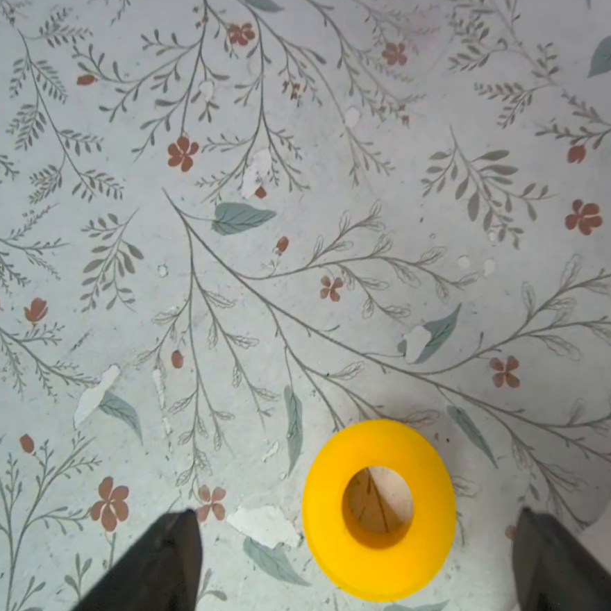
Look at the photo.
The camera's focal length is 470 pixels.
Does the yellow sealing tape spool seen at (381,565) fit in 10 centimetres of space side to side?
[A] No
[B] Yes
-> B
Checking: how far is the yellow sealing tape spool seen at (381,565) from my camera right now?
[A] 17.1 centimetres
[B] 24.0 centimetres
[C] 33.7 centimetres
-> A
